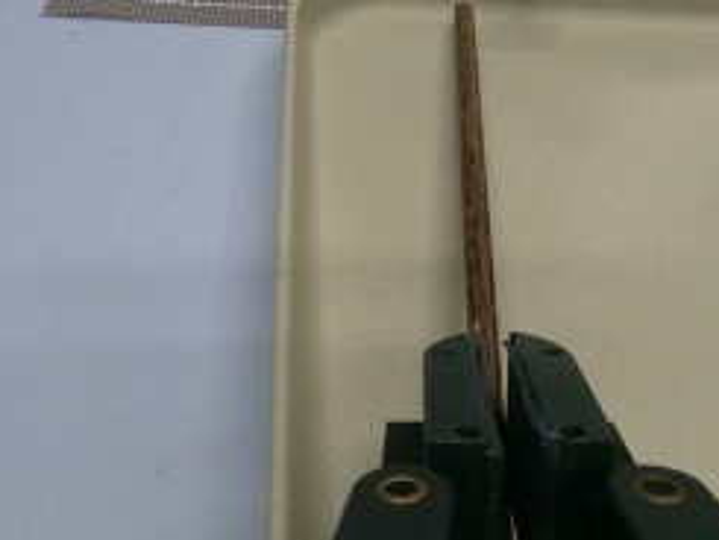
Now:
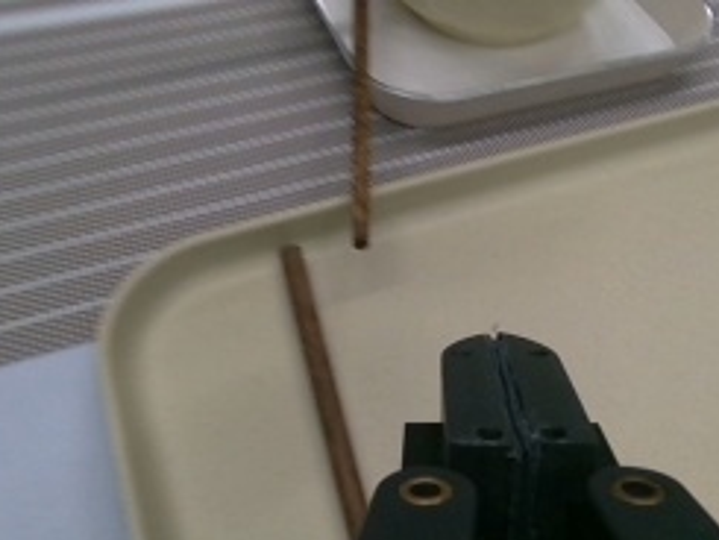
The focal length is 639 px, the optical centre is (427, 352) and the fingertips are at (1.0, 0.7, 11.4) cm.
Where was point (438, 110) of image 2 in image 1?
out of view
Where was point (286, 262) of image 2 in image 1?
[458, 16]
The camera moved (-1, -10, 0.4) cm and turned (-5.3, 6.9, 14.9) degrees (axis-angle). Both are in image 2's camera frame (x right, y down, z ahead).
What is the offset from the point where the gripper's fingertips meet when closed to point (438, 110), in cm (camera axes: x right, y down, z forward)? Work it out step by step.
Match in image 1: out of view, so can't triangulate
Estimated depth ≈ 22.3 cm
Right of the camera = (x - centre x) × depth / focal length = (438 - 427) × 22.3 / 639 = 0.4 cm
Down from the camera = (y - centre y) × depth / focal length = (110 - 352) × 22.3 / 639 = -8.4 cm
From the fingertips = (right, down, depth) - fingertips = (0.4, -8.4, 22.3) - (1.0, 0.7, 11.4) = (-0.6, -9.1, 10.9) cm
Between the fingers? no
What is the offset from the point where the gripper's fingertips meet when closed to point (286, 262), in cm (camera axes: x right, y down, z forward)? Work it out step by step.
Match in image 1: (458, 16)
Lens distortion: small
With the camera's turn undone = (458, 16) rotated by (5.3, -6.9, -14.9) degrees = (280, -53)
Disparity in y = -53 - 262 = -315 px
Pixels from centre = -53 - 352 = -405 px
Depth = (focal length × move down - pixels from centre × move ahead) / disparity = (639 × (-10) - (-405) × 0.4) / (-315) = (-6390 - (-162)) / (-315) = -6228 / (-315) = 19.8 cm
Right of the camera = (x - centre x) × depth / focal length = (286 - 427) × 19.8 / 639 = -4.4 cm
Down from the camera = (y - centre y) × depth / focal length = (262 - 352) × 19.8 / 639 = -2.8 cm
From the fingertips = (right, down, depth) - fingertips = (-4.4, -2.8, 19.8) - (1.0, 0.7, 11.4) = (-5.4, -3.5, 8.4) cm
Between the fingers? no
